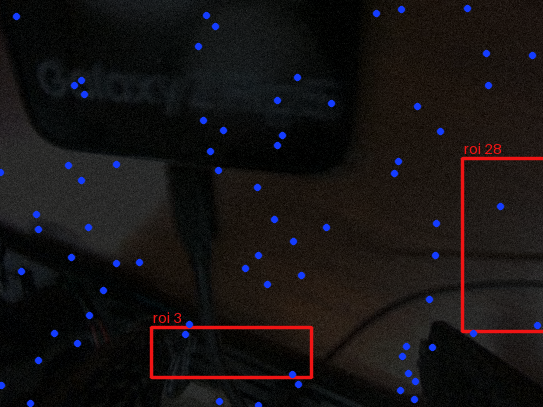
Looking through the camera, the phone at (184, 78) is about 0.066 metres away.
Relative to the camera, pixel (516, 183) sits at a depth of 0.229 metres.
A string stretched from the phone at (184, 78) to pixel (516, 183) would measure 0.241 metres.
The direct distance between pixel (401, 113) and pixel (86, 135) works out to 0.215 metres.
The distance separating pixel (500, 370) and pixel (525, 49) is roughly 0.218 metres.
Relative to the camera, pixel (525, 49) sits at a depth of 0.206 metres.
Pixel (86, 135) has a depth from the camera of 0.075 metres.
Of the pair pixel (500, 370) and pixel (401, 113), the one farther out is pixel (401, 113).
